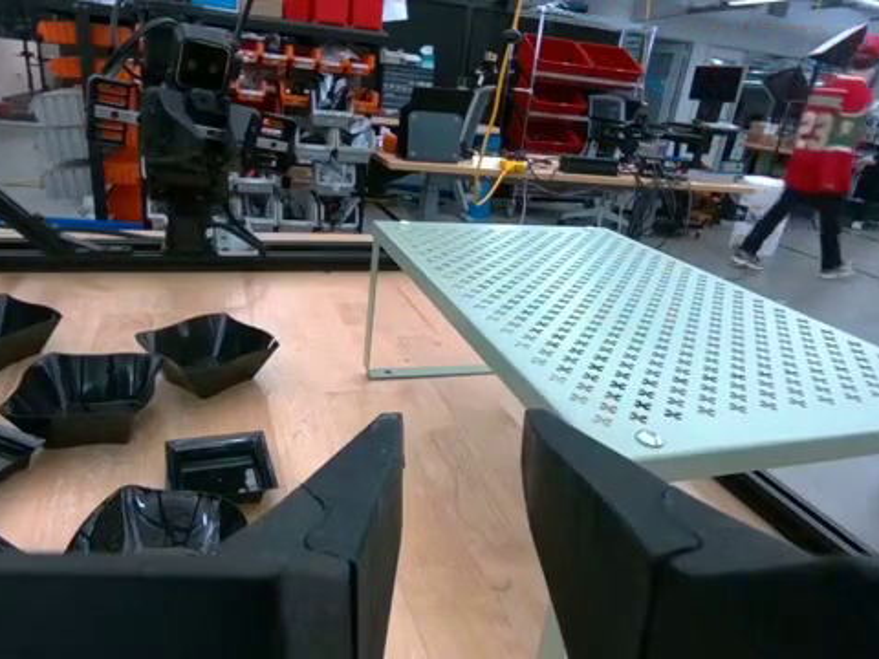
How far forward of the tool tip is the small glossy black square plate at (220, 465), along the tool axis?
A. 219 millimeters
B. 137 millimeters
C. 556 millimeters
D. 348 millimeters
A. 219 millimeters
From the end effector's own viewpoint, up or down to point at the small glossy black square plate at (220, 465)?
A. up
B. down
B. down
How far to the left or right of where the gripper is pointing is the small glossy black square plate at (220, 465)?
A. 123 millimeters to the left
B. 123 millimeters to the right
A. 123 millimeters to the left
